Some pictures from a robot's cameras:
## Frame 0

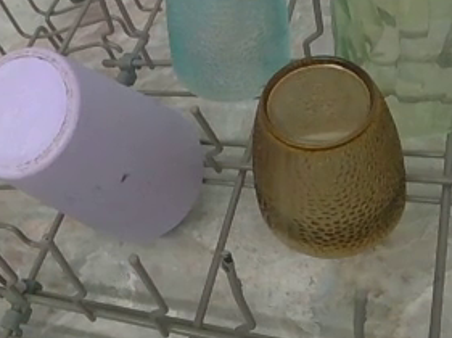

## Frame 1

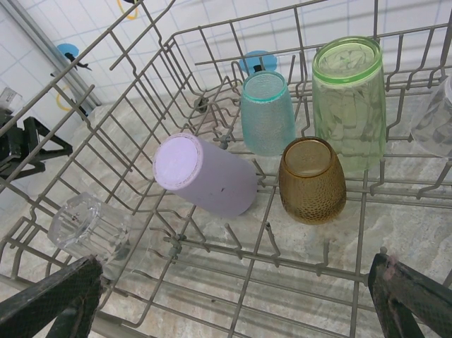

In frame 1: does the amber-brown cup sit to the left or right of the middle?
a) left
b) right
b) right

